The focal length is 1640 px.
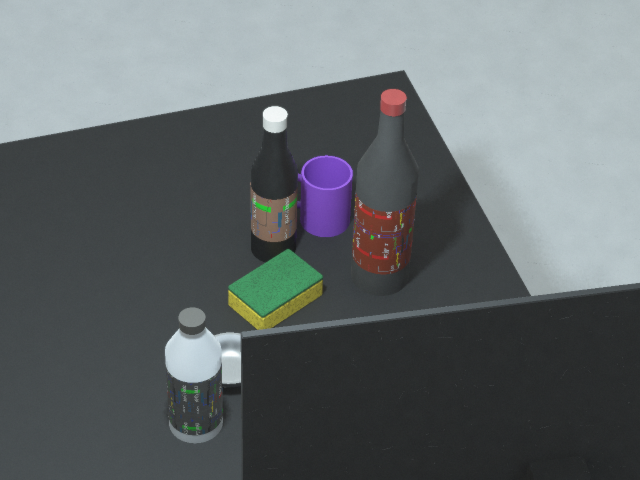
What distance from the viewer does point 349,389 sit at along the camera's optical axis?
4.776 ft

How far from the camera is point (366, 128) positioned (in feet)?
7.733

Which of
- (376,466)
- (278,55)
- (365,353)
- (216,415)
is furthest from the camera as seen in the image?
(278,55)

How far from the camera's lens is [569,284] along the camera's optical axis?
10.233 feet

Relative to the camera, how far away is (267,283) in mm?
2083

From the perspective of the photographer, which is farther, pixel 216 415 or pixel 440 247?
pixel 440 247

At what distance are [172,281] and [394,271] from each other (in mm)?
289

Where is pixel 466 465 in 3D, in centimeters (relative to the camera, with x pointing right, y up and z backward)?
(14.0, -21.6, -157.0)

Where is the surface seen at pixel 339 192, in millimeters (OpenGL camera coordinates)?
(25, 62, -2145)

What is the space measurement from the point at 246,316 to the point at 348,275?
0.156 m

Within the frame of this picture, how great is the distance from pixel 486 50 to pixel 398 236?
1648mm

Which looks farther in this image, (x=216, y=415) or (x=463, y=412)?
(x=216, y=415)

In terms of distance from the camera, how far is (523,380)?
4.904 feet

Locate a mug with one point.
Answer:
[325, 196]

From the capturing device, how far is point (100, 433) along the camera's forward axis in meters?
1.949

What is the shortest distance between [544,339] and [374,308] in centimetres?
66.0

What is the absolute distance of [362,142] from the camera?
7.661ft

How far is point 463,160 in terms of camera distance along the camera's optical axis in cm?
336.2
